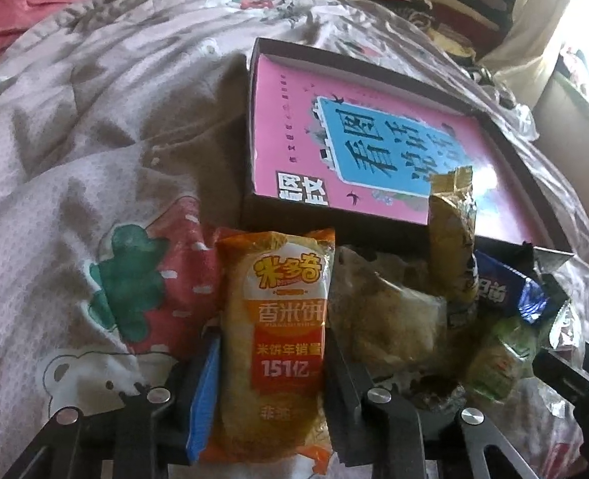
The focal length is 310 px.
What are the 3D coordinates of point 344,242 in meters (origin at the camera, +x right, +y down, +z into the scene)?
(0.026, 0.001, 0.159)

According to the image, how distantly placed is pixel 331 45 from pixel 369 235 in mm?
392

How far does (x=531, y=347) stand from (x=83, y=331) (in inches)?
9.69

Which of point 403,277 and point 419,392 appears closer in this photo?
point 419,392

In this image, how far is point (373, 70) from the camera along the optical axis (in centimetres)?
30.4

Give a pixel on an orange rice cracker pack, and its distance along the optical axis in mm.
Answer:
[274, 355], 103 mm

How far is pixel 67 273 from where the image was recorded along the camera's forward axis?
0.114m

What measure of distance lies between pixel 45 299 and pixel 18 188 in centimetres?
7.5

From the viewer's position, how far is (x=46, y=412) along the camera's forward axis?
84 millimetres

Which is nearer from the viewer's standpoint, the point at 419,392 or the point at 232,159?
the point at 419,392

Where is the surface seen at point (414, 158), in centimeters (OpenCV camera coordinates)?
(10.4, -7.0, 24.9)

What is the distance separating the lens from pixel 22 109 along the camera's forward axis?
0.151 m

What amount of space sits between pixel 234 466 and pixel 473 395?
0.125 m

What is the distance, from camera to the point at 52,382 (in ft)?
0.300

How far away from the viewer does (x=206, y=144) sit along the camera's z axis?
180 millimetres

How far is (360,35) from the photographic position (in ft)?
1.701

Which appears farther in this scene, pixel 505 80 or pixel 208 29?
pixel 505 80

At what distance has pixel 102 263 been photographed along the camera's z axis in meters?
0.123
